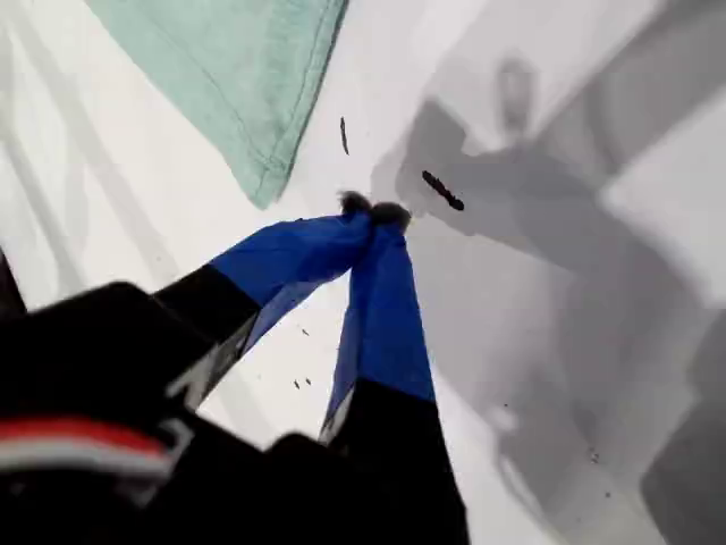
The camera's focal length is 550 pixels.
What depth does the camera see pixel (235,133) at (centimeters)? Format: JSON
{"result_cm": 20.3}
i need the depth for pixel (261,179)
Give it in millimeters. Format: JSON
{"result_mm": 199}
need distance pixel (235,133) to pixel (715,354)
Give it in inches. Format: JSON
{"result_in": 6.4}
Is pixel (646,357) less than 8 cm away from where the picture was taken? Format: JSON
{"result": false}
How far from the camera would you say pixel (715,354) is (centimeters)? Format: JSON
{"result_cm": 10.6}
